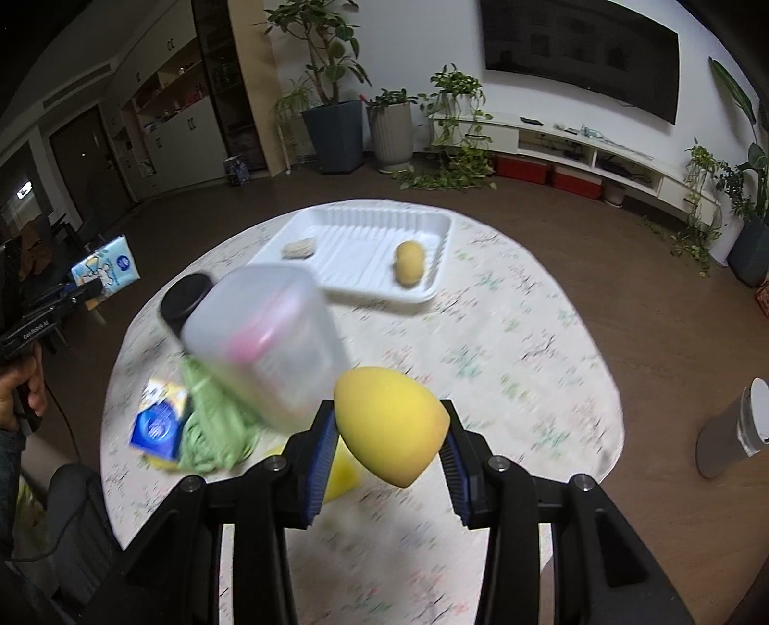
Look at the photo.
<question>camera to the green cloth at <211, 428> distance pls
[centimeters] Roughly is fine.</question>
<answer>Estimated at 20 centimeters.</answer>
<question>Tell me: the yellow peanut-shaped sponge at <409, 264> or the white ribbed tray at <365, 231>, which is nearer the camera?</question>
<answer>The yellow peanut-shaped sponge, it seems.</answer>
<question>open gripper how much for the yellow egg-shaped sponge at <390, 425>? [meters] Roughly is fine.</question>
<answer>The yellow egg-shaped sponge at <390, 425>: about 0.04 meters.</answer>
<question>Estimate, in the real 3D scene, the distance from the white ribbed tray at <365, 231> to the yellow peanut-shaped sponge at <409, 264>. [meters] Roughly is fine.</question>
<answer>About 0.16 meters, straight-line.</answer>
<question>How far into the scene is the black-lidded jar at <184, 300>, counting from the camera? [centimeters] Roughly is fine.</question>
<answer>That's 24 centimeters.</answer>
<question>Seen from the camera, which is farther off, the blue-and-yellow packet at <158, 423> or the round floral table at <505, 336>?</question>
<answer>That's the round floral table.</answer>
